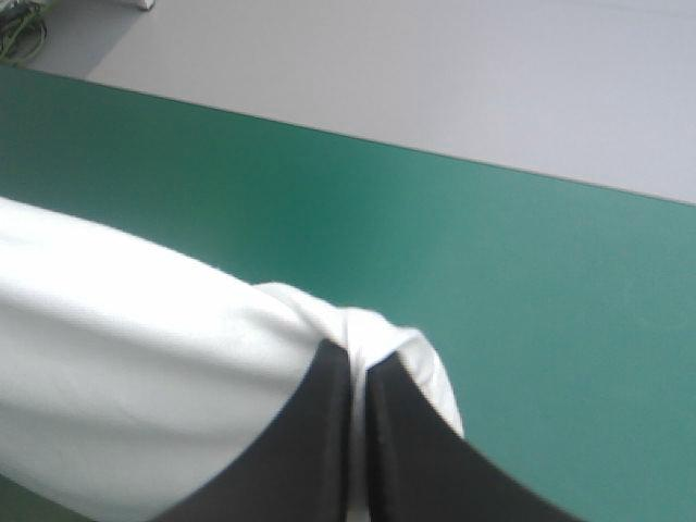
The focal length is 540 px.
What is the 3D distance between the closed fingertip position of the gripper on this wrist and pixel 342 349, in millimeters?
14

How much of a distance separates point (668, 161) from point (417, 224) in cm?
117.0

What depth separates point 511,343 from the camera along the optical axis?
0.511 m

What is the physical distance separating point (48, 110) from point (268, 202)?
35.4 cm

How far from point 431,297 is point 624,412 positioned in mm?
194

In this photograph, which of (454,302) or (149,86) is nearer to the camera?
(454,302)

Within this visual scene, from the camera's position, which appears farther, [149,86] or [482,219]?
[149,86]

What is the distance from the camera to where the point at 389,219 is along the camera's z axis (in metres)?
0.599

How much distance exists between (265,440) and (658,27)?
6.946 ft

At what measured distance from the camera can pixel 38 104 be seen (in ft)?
2.421

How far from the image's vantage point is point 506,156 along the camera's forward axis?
1.497 meters

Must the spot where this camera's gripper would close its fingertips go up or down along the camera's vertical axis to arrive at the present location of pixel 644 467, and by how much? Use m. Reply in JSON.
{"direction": "down", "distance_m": 0.158}

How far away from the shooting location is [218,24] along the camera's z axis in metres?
2.012

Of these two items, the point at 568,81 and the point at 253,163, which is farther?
the point at 568,81

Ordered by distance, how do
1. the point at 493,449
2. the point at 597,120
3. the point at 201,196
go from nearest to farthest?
the point at 493,449 < the point at 201,196 < the point at 597,120

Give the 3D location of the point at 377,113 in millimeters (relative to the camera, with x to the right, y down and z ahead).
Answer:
(94, -372, 1639)

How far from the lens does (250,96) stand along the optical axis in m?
1.751

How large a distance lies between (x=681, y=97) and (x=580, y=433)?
1485 mm

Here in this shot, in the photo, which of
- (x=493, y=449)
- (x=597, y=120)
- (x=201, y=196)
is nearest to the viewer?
(x=493, y=449)

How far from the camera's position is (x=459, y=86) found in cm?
167.7

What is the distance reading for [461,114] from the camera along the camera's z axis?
5.260ft

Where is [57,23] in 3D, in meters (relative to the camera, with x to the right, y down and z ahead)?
(-1.136, -0.833, 2.126)

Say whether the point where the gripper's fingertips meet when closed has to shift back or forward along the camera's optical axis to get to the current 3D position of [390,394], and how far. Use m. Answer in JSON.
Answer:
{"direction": "back", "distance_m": 0.030}

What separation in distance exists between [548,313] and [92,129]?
1.954 ft

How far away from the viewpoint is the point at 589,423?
1.529ft

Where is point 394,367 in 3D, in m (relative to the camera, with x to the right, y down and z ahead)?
(0.009, 0.025, 0.103)

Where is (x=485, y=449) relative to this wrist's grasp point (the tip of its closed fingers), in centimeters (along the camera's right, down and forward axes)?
(11.6, 14.9, 33.6)
